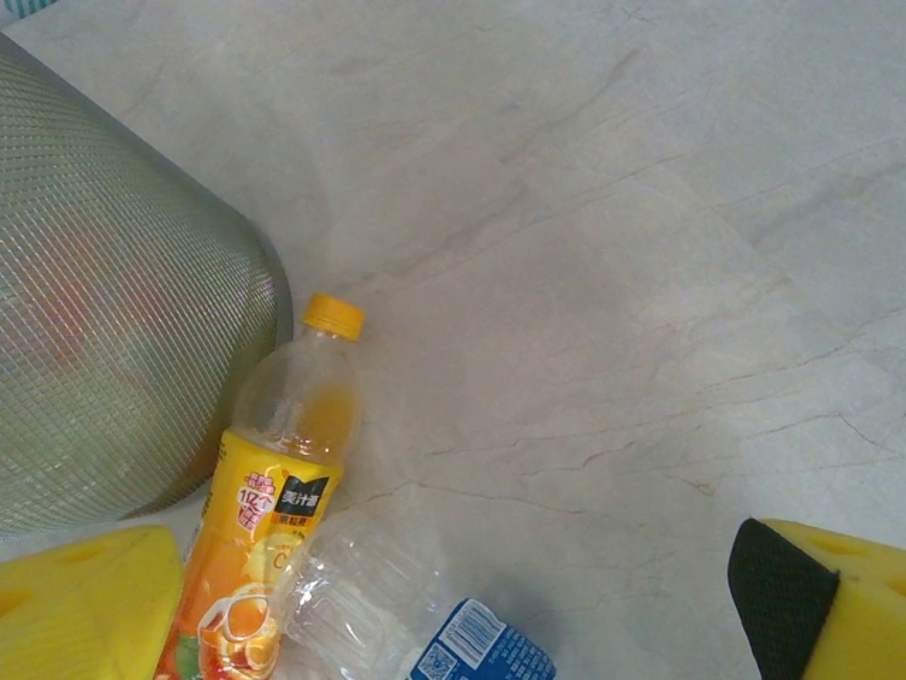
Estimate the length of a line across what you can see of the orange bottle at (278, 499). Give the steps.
Physical span ≈ 5.5 cm
Edge pixels: (214, 477), (322, 515)
Span in pixels = √((322 − 214)² + (515 − 477)²) = 114 px
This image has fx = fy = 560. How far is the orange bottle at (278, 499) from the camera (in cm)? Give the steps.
Distance = focal length × physical span ÷ span in pixels = 560 × 5.5 ÷ 114 = 27.0 cm
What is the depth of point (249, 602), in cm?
25.4
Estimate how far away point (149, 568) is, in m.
0.084
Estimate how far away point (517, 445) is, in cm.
28.3
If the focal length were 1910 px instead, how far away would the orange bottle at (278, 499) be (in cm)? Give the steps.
Distance = focal length × physical span ÷ span in pixels = 1910 × 5.5 ÷ 114 = 92.1 cm
